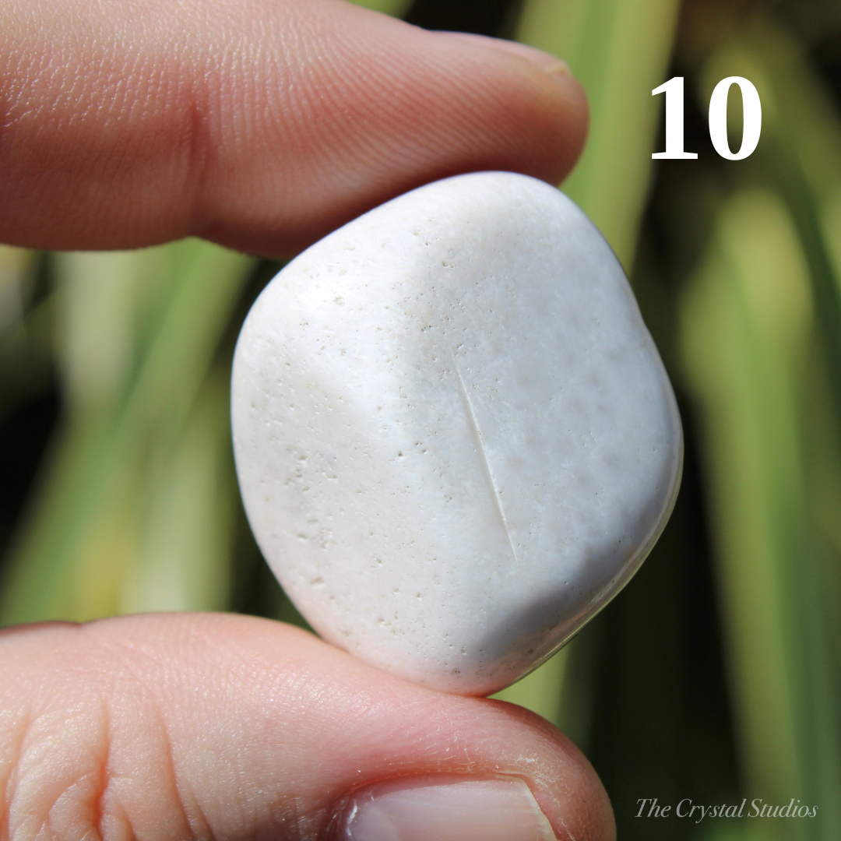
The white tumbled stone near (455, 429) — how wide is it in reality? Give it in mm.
That'd be about 28 mm.
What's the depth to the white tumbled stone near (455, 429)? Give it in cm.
Roughly 7.7 cm from the viewpoint.
